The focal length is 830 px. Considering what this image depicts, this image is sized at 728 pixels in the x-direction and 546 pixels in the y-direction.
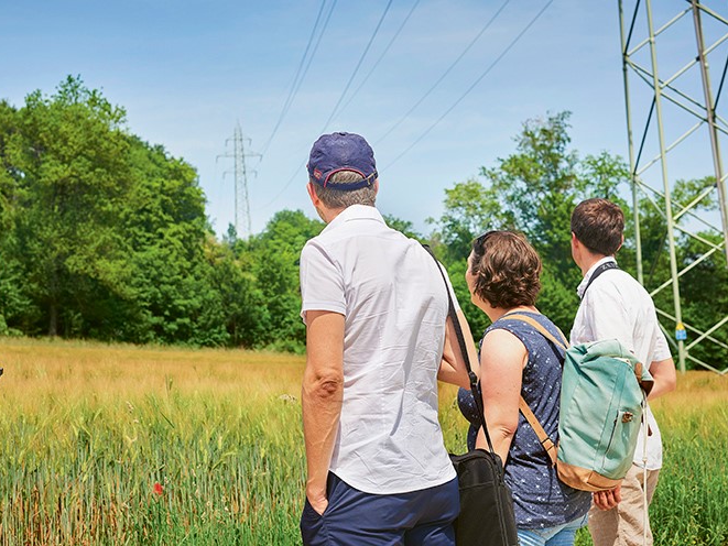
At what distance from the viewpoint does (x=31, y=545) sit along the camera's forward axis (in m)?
4.52

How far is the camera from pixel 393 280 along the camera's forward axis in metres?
2.19

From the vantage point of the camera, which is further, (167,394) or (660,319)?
(660,319)

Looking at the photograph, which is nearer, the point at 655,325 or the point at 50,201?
the point at 655,325

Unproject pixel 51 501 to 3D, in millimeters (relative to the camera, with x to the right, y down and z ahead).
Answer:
(-1737, 1269, 4584)

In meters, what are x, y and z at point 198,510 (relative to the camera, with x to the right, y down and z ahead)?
(-0.93, 1.34, 4.67)

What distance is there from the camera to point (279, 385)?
964cm

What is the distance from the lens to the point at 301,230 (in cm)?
6452

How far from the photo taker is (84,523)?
4610mm

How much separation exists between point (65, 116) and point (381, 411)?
42748mm

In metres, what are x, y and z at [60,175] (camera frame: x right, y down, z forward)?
(-14.64, -4.69, 39.76)

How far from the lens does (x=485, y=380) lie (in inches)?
102

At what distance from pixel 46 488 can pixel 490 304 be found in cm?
311

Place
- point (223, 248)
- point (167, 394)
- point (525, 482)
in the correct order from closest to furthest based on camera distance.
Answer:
point (525, 482)
point (167, 394)
point (223, 248)

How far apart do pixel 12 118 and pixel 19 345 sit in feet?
60.4

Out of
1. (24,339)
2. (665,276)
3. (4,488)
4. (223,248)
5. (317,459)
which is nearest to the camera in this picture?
(317,459)

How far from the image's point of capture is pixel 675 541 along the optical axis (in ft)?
17.5

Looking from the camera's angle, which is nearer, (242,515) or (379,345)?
(379,345)

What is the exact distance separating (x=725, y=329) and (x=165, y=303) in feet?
93.0

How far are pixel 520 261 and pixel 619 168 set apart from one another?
39.5 meters

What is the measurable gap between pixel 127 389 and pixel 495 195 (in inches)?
1369

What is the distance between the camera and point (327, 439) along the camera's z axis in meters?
2.10

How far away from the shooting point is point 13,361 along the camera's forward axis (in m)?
15.3
